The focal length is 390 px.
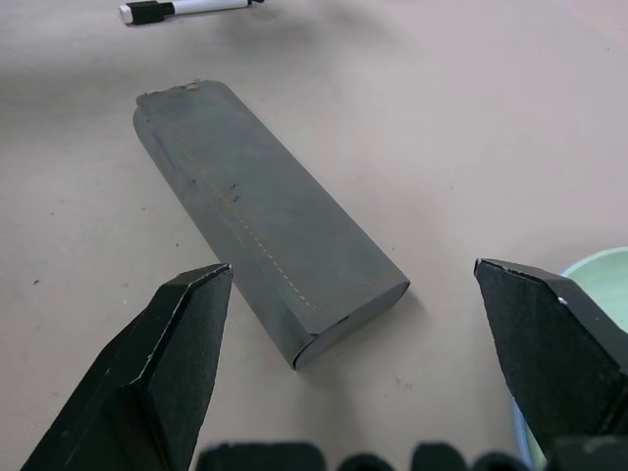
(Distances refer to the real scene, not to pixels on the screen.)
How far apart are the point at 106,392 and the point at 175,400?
0.012 m

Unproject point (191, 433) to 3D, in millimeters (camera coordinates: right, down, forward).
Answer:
(-20, 34, 66)

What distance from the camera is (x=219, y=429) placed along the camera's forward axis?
0.074 m

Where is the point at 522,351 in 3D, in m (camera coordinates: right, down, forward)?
(0.041, 0.022, 0.073)

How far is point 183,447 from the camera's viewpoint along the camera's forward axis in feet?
0.207

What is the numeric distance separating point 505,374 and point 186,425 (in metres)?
0.064

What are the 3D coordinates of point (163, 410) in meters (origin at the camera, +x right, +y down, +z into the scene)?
(-0.022, 0.026, 0.057)

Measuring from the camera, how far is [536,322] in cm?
6.9

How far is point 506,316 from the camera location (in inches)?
3.12

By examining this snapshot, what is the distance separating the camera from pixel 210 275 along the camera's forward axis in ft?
0.280

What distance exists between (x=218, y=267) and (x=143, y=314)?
0.108 feet

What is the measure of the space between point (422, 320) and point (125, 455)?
0.081m

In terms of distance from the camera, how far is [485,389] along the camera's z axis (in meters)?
0.091

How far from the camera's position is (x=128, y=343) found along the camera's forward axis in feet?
0.189

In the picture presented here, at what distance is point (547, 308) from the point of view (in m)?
0.066

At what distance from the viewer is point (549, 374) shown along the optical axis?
6.5cm

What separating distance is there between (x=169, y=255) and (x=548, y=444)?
0.346 ft
